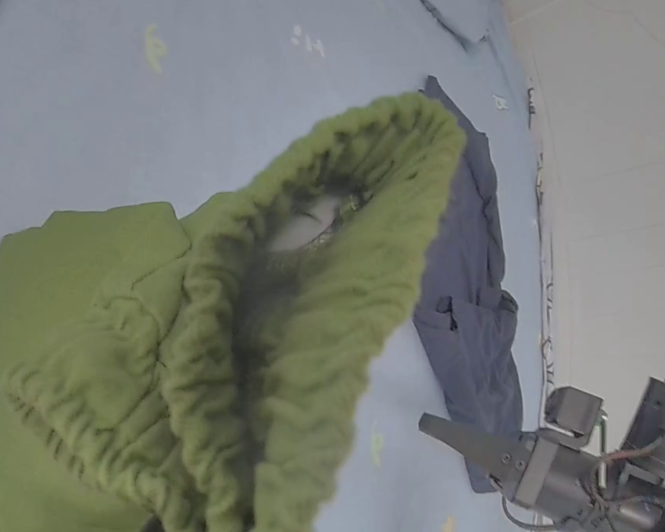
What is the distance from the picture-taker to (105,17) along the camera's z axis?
0.29m

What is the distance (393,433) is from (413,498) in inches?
4.02

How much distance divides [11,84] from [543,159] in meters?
1.04

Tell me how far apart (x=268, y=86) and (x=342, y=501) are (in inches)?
17.14

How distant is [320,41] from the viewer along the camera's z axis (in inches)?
18.80

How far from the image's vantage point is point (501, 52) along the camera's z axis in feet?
3.04

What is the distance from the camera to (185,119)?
328 mm

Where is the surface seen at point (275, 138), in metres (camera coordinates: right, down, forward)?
(-0.053, -0.127, 0.396)

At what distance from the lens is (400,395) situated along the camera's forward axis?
46.8 cm

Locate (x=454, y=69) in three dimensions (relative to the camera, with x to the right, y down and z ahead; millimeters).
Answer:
(237, -360, 731)

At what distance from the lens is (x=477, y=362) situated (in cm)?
54.4

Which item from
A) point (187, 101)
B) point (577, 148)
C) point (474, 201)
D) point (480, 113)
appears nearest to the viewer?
point (187, 101)

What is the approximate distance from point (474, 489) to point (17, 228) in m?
0.66

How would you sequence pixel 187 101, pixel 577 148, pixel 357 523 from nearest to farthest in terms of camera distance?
pixel 187 101
pixel 357 523
pixel 577 148

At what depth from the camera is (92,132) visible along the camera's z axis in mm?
268

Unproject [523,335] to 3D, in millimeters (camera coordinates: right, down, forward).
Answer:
(359, 121, 744)

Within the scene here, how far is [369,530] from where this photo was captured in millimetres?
405

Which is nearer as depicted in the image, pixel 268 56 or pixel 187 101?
pixel 187 101

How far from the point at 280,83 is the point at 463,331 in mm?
370

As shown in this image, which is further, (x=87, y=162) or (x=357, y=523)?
(x=357, y=523)

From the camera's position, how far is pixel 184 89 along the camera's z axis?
0.33 m

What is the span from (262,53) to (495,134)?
1.809ft

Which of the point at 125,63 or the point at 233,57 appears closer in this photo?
the point at 125,63
